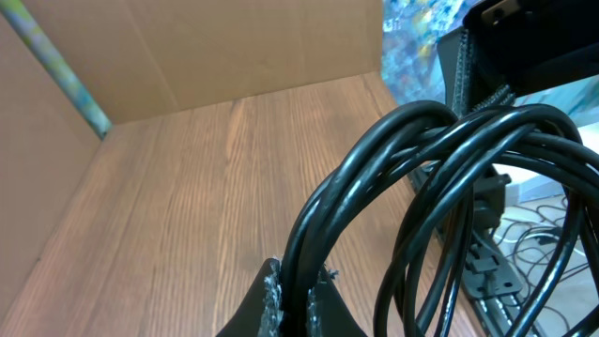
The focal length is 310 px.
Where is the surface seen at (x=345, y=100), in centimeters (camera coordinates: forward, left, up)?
(79.4, -11.8, 17.6)

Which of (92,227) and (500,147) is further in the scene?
(92,227)

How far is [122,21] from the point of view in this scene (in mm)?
720

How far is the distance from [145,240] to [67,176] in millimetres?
306

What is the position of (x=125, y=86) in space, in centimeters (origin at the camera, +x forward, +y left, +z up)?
(83.2, 47.8, 22.4)

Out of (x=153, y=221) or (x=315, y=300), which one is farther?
(x=153, y=221)

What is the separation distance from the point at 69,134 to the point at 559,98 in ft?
4.740

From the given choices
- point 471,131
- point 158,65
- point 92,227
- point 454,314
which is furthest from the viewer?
point 158,65

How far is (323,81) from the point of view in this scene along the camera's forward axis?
34.42 inches

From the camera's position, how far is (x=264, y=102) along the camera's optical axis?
0.854 m

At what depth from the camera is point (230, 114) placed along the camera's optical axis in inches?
32.96

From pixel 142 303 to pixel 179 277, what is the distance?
2.68 inches

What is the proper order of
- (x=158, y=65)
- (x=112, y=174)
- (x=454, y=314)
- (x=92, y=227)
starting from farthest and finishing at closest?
(x=158, y=65), (x=112, y=174), (x=92, y=227), (x=454, y=314)

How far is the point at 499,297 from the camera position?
0.395 metres

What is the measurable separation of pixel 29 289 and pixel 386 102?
83.3 centimetres

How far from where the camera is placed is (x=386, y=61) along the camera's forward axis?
87.1 centimetres

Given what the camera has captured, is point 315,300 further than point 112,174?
No

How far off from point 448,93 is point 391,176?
125 mm

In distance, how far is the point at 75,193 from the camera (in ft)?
2.356

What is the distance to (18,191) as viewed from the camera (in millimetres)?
594

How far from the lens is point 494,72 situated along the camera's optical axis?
0.203 meters

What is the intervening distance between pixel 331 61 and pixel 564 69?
2.296 ft

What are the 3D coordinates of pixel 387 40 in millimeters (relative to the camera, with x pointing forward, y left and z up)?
(830, -240, 349)
